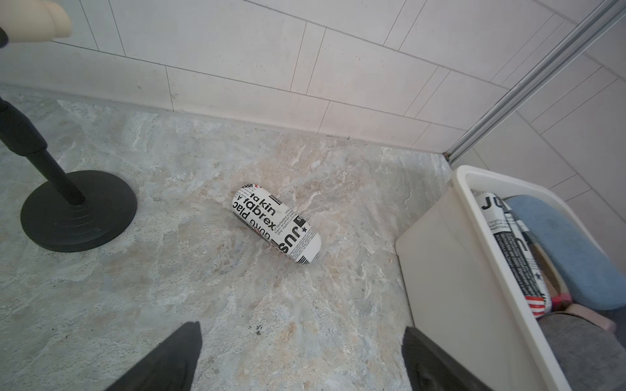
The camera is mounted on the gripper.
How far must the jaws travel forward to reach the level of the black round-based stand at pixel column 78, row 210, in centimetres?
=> 18.3 cm.
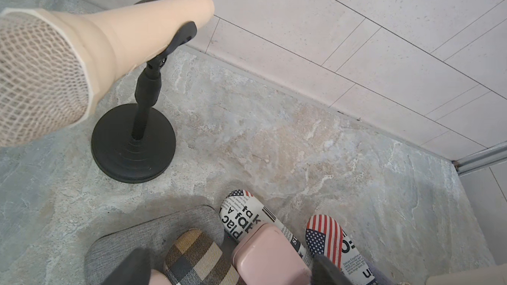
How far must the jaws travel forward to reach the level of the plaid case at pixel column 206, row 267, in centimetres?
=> 10.8 cm.
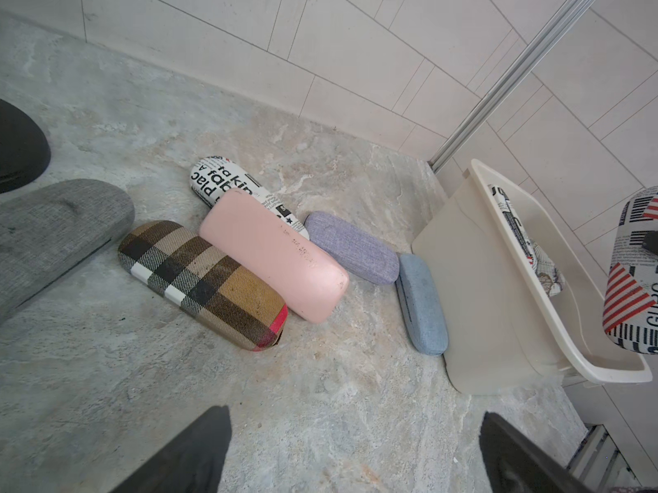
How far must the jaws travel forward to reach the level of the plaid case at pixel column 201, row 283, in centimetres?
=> 15.2 cm.
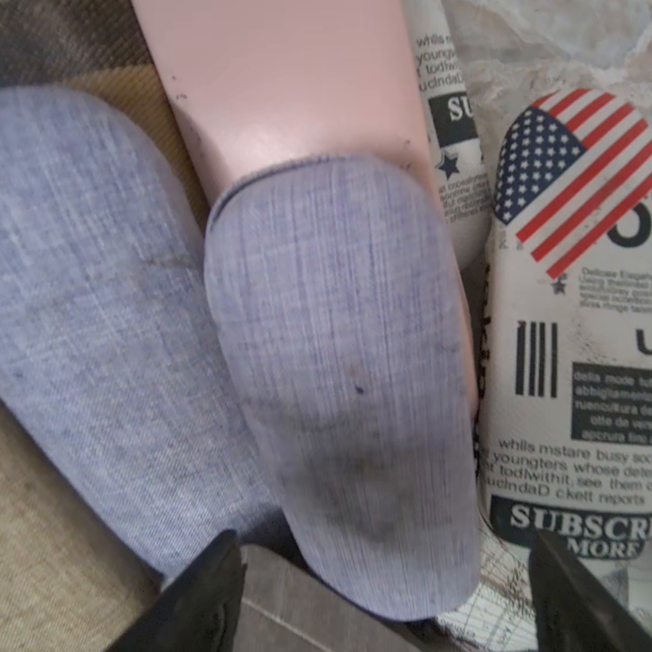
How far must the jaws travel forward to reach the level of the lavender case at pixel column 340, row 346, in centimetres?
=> 1.6 cm.
